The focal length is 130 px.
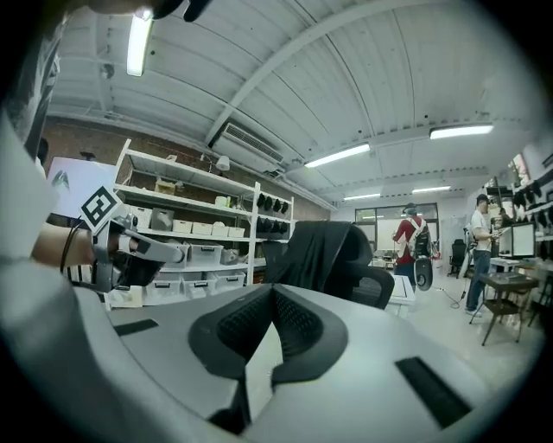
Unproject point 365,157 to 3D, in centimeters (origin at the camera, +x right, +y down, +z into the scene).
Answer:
(209.0, -144.0, 253.3)

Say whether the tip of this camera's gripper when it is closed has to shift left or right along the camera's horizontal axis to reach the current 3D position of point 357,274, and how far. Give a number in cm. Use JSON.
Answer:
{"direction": "right", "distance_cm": 29.7}

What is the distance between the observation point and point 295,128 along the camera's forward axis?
2.024 m

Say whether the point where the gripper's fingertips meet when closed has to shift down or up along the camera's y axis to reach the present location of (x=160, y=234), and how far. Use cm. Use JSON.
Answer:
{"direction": "down", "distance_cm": 11.2}

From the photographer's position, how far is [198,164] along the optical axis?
2.179 m

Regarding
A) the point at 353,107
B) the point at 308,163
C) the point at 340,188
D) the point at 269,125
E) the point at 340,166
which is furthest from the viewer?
the point at 340,188

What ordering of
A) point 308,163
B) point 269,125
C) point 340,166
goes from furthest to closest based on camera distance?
point 340,166, point 308,163, point 269,125

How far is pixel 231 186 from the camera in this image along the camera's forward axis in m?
2.134

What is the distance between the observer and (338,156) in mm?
2062

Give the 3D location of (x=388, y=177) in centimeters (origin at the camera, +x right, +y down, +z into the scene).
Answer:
(340.4, -126.6, 312.2)

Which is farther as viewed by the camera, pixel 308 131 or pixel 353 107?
pixel 308 131

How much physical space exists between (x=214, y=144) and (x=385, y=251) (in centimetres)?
625.1

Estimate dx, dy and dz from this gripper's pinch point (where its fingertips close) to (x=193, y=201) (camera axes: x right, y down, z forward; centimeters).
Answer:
(-107.2, -30.1, 145.4)

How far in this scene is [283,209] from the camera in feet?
8.842

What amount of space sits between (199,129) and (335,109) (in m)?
2.390

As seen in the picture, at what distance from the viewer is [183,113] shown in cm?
157.3

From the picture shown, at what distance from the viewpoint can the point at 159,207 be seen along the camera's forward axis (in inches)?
67.79

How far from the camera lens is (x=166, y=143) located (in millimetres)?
1739

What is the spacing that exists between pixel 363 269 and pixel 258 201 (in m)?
2.065

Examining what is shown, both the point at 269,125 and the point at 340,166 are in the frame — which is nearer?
the point at 269,125

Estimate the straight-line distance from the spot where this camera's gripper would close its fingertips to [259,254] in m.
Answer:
2.517

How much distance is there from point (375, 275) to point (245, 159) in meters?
2.826

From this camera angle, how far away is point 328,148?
7.997 ft

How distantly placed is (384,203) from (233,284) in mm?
5789

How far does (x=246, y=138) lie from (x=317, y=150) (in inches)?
59.11

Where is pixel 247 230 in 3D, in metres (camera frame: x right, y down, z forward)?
(-0.602, 0.233, 2.833)

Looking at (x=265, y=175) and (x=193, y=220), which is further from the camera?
(x=265, y=175)
